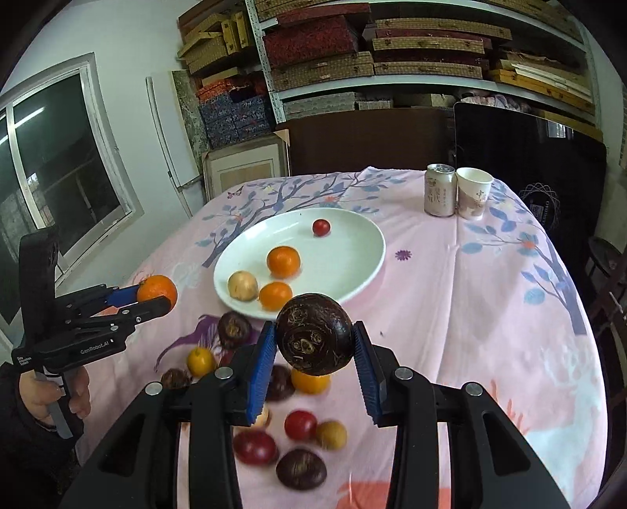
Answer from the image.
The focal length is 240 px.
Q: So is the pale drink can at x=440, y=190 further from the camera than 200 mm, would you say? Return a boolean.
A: true
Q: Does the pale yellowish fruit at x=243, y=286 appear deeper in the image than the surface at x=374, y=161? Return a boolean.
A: false
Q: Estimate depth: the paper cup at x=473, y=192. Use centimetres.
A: around 34.1 cm
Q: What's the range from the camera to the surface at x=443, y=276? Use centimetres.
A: around 29.6 cm
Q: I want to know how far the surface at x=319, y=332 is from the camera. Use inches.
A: around 4.2 in
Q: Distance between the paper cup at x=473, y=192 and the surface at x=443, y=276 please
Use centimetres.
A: around 18.0 cm
